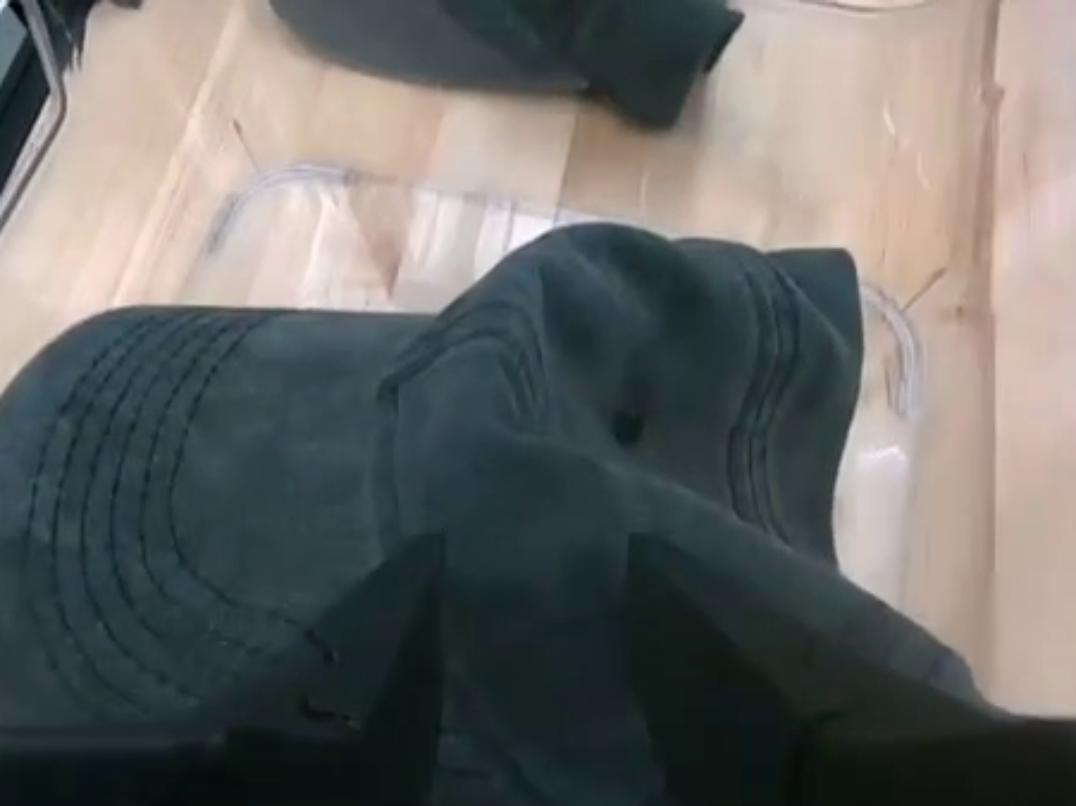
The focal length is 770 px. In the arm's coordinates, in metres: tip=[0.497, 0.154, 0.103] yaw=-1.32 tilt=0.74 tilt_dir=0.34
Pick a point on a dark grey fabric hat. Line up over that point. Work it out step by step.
Dark grey fabric hat: pixel (626, 51)
Where the gripper would land: (540, 564)
Gap right in the image ≈ 0.035 m
Gap up in the image ≈ 0.180 m
Image right, in the arm's axes = (cos(yaw), sin(yaw)) = (cos(-1.32), sin(-1.32)) = (0.248, -0.969)
Image up, in the arm's axes = (-sin(yaw), cos(yaw)) = (0.969, 0.248)
Move = gap right · image right + gap up · image up = 0.035 · (0.248, -0.969) + 0.180 · (0.969, 0.248) = (0.183, 0.011) m
New position = tip + move = (0.497, 0.154) + (0.183, 0.011) = (0.680, 0.165) m
Length of the move = √(0.183² + 0.011²) = 0.183 m
Already lined up (within 0.02 m)? 0.183 ≥ 0.02, so no
